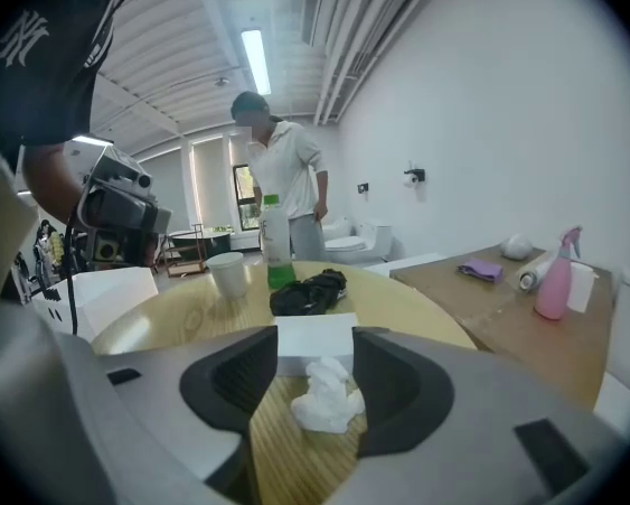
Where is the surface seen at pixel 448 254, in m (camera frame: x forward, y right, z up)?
(1.064, 0.980, -0.026)

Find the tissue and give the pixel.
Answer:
[322, 400]

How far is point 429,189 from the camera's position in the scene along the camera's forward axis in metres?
1.146

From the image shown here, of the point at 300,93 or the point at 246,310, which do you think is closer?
the point at 246,310

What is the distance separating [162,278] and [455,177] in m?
3.916

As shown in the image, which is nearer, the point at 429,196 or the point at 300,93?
the point at 429,196

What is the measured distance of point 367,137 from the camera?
6.232 feet

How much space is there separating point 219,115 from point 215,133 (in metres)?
0.419

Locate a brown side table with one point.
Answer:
(515, 308)

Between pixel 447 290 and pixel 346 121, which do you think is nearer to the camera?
pixel 447 290

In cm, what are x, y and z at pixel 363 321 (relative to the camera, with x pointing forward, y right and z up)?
(22.7, 6.8, -9.9)

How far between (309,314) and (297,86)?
128.62 inches

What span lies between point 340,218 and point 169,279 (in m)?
3.077

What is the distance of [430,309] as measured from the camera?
0.744 ft

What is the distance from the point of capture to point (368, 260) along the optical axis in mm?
1688

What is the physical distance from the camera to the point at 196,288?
349 millimetres

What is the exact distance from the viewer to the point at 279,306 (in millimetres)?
229

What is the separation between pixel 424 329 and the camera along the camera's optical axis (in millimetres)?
194

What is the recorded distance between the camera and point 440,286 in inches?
15.87

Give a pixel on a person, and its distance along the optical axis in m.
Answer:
[287, 185], 0.876 m

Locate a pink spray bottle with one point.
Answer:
(555, 274)

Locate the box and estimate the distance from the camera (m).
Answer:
[316, 336], 0.166 m
